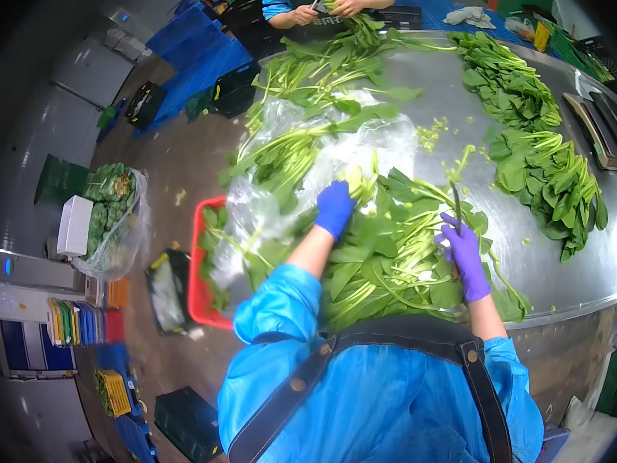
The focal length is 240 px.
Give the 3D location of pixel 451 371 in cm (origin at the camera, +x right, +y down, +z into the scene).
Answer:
(16.0, 15.0, 19.3)

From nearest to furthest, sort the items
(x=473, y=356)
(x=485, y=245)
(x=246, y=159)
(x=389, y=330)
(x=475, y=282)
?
(x=473, y=356)
(x=389, y=330)
(x=475, y=282)
(x=485, y=245)
(x=246, y=159)

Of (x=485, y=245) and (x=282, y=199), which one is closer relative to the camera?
(x=485, y=245)

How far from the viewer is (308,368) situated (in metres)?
0.221

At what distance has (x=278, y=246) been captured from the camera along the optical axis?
2.004 feet

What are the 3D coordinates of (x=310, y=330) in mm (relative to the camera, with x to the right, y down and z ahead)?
(3, 139, 316)

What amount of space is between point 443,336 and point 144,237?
2.633 meters

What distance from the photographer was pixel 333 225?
449 mm

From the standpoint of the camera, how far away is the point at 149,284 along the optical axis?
1.722m

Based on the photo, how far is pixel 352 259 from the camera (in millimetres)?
510

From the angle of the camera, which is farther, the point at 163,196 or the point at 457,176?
the point at 163,196

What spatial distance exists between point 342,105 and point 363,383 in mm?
720

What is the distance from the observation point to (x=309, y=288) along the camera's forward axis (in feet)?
1.191

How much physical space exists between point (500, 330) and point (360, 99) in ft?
2.280

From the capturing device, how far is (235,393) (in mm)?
172

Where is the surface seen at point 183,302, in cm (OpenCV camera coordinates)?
(-96.9, 53.5, 160.0)

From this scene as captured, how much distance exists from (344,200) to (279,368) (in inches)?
14.12

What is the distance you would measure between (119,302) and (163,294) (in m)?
1.220

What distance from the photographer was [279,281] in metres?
0.353

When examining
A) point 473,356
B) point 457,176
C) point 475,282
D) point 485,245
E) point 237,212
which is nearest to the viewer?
point 473,356

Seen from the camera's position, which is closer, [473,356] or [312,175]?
[473,356]

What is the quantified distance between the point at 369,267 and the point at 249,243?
329mm

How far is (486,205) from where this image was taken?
18.76 inches
